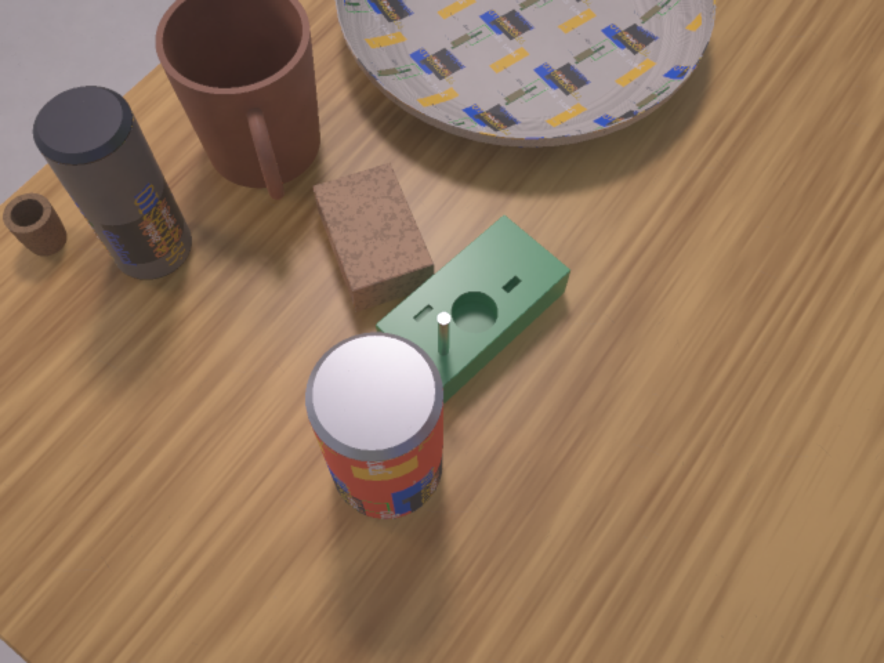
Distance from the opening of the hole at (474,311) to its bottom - 16 millimeters
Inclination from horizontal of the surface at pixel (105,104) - 0 degrees
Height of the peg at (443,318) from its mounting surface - 44 millimeters
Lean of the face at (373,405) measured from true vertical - 90 degrees
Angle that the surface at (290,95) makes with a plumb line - 3 degrees
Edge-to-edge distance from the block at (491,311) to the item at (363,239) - 5 millimeters
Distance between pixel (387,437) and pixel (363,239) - 188 millimeters
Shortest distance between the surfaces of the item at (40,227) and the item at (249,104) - 104 millimeters
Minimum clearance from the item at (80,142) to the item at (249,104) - 37 millimeters
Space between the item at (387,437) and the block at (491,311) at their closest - 17 millimeters
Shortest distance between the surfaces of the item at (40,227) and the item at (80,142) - 32 millimeters
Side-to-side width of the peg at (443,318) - 7 millimeters
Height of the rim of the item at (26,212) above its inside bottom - 29 millimeters
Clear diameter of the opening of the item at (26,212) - 21 millimeters
